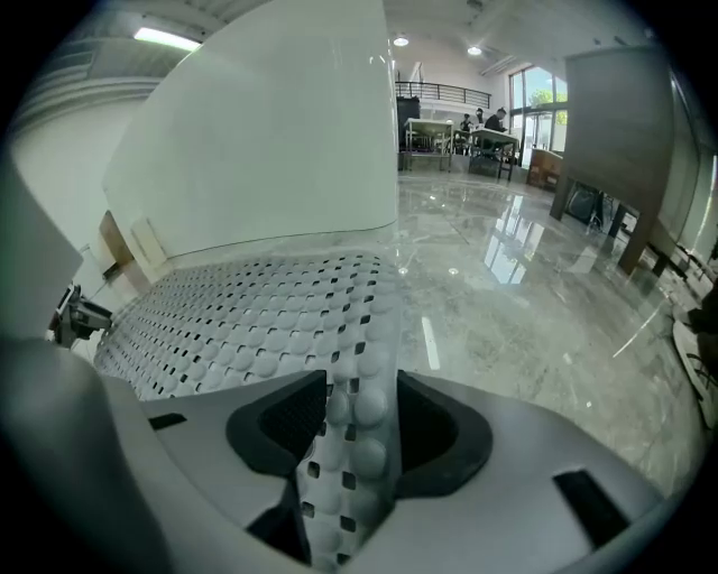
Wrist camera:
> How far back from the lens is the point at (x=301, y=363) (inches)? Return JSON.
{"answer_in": 4.8}
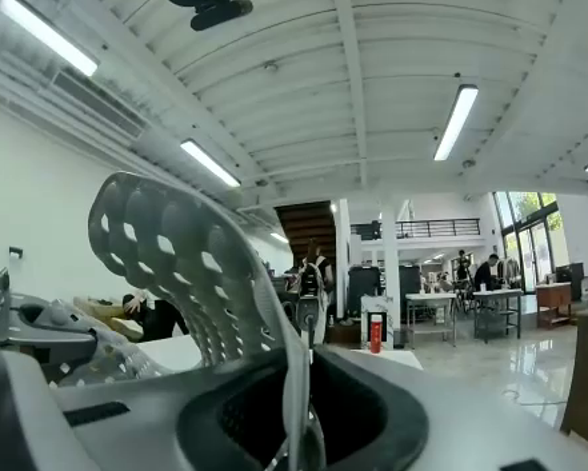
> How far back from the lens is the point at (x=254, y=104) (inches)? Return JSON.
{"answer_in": 77.5}
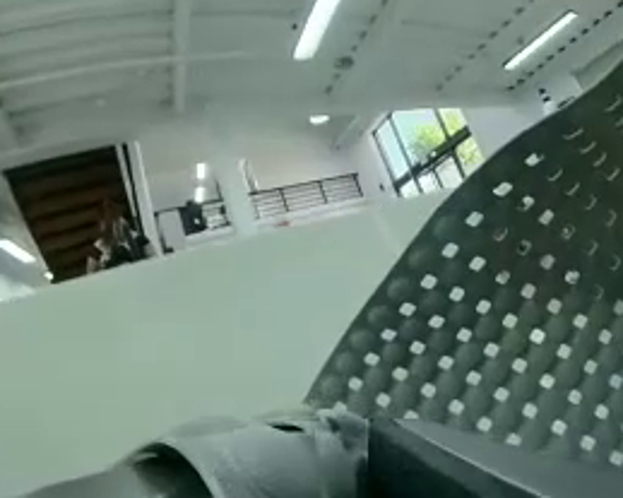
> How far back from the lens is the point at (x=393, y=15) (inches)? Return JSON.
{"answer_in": 113.9}
